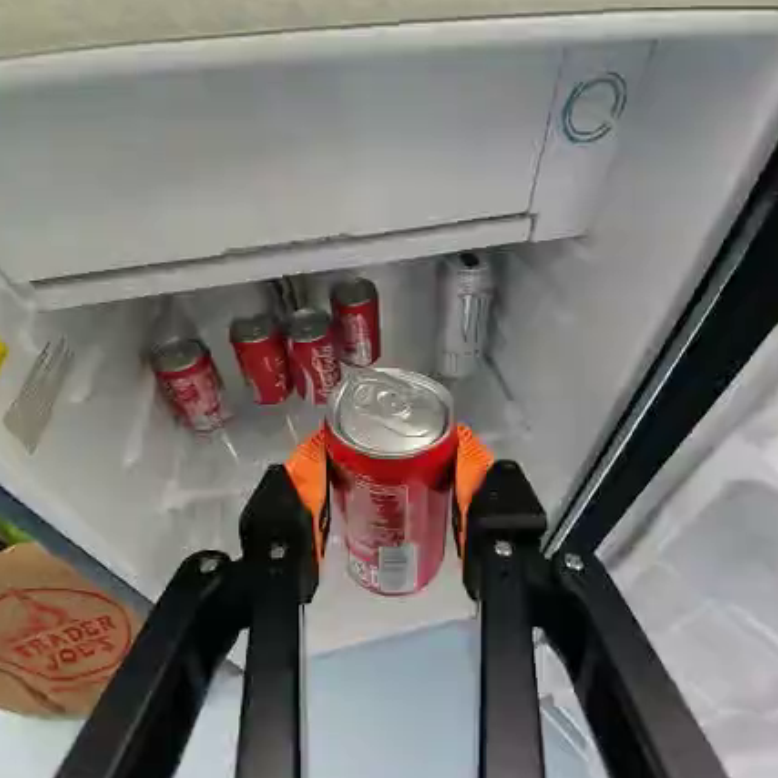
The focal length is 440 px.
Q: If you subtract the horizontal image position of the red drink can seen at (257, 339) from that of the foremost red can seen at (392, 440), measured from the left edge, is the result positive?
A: yes
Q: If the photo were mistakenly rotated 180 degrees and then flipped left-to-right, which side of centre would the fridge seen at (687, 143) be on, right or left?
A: right
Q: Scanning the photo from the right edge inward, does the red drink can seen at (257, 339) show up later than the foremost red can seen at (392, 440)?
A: yes
